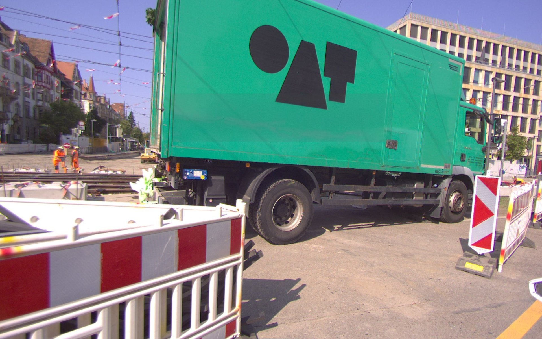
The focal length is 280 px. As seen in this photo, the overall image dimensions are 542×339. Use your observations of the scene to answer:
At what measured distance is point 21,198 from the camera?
6.11 metres

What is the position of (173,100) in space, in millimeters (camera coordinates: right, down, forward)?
(-1275, -874, 3554)

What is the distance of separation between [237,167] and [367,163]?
2722 millimetres

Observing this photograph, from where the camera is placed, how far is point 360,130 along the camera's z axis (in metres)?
5.08

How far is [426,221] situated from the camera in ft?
19.7

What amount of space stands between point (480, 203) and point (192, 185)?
4.22 meters

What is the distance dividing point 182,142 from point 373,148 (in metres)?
3.50

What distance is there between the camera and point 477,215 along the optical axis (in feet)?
13.6

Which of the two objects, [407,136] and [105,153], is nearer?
[407,136]

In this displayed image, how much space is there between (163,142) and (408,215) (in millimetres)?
5638

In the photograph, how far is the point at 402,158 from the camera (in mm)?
5639

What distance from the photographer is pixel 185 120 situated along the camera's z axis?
3662 mm

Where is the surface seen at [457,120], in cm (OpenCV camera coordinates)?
(436, -116, 658)

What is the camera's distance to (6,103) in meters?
45.9

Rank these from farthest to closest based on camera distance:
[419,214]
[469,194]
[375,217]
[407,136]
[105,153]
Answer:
[105,153] → [419,214] → [375,217] → [407,136] → [469,194]

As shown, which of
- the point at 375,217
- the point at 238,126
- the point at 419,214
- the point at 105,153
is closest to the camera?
the point at 238,126

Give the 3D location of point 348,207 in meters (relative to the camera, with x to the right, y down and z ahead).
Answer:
(1.92, 0.88, 7.09)

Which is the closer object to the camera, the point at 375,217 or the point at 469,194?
the point at 469,194

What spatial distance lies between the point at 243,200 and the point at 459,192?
339 centimetres

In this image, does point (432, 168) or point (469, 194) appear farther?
point (432, 168)

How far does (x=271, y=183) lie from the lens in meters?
4.34

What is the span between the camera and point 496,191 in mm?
4090

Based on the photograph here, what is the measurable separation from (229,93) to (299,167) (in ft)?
6.18
